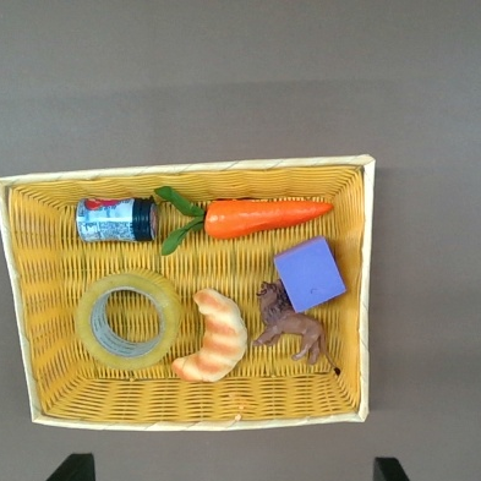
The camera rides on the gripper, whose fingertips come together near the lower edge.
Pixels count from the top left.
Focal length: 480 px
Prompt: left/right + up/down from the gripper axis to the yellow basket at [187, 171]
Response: Left by 6.9 cm / up by 14.8 cm

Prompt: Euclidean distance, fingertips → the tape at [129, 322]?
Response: 44.6 cm

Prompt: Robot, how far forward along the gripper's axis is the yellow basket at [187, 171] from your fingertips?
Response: 33.8 cm

